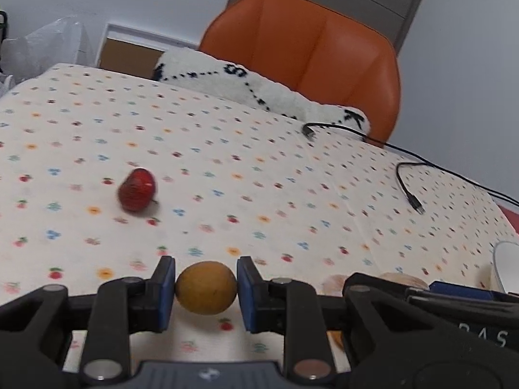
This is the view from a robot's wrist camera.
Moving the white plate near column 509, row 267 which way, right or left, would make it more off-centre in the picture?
right
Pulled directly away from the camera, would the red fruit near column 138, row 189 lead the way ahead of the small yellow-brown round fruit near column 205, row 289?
yes
